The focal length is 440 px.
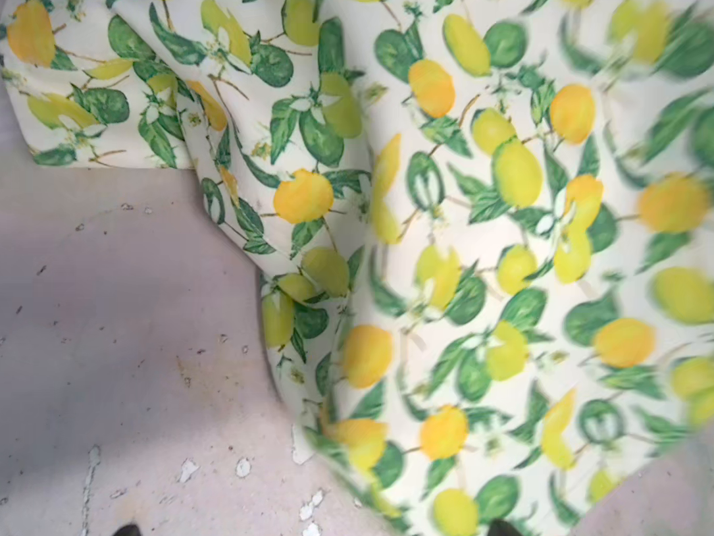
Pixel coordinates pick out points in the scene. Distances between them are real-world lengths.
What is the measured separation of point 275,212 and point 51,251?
0.321 feet

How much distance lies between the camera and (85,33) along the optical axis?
0.158 m

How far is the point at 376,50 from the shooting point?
16.0cm

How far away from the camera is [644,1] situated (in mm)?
187

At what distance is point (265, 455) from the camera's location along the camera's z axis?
19.3 cm

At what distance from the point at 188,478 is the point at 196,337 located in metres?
0.055

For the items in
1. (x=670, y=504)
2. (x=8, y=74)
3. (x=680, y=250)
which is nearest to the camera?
(x=8, y=74)

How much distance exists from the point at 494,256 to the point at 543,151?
45mm

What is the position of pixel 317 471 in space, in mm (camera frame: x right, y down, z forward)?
(-19, 88, 201)

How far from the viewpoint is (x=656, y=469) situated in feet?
0.914

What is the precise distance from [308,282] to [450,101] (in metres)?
0.086

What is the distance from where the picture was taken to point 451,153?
0.548 feet

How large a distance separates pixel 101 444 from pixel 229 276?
0.274ft

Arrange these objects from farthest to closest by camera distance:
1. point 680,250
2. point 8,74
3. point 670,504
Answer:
point 670,504
point 680,250
point 8,74

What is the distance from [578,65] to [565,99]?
0.54 inches

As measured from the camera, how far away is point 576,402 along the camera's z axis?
0.662 feet

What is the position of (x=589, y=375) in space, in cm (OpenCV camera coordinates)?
(9.9, 4.4, 20.3)

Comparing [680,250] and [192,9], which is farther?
[680,250]

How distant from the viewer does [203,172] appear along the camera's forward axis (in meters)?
0.188

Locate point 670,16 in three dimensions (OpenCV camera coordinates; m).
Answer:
(0.119, -0.090, 0.186)

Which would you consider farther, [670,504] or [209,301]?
[670,504]

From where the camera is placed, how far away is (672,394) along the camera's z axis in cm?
20.5

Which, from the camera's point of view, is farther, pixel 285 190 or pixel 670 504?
pixel 670 504
